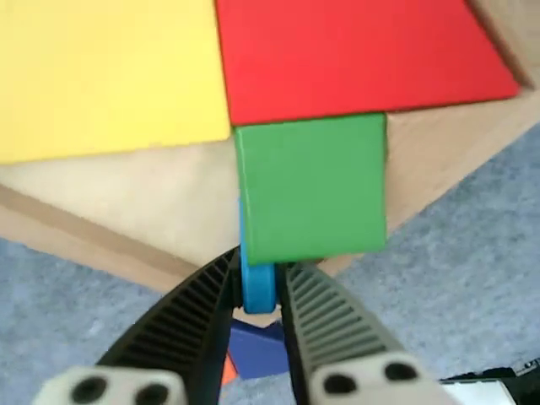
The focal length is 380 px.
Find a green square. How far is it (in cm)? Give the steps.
Position in the image: (312, 190)
Edge pixels: (240, 197), (384, 183)
Size in the image = √((384 - 240)² + (197 - 183)²) = 145 px
True size ≈ 3.6 cm
Depth = focal length × true size / size in the image = 380 × 3.6 / 145 = 9.4 cm
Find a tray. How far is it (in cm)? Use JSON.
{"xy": [119, 203], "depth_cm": 10.4}
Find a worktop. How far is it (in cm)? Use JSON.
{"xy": [472, 237], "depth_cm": 14.0}
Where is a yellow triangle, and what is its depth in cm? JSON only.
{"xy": [110, 76], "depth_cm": 7.4}
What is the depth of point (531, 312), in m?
0.185
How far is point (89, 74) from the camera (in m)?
0.074
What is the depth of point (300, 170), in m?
0.093
